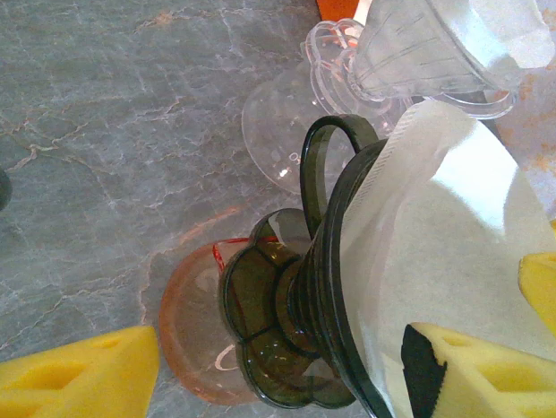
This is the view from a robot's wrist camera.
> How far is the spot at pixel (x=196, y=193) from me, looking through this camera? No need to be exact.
26cm
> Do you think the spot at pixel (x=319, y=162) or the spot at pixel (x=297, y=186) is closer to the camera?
the spot at pixel (x=319, y=162)
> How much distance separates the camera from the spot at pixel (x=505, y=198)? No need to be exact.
13cm
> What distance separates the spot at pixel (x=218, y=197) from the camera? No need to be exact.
27cm
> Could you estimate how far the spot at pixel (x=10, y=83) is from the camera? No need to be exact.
21cm
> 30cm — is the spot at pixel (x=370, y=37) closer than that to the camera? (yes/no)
yes
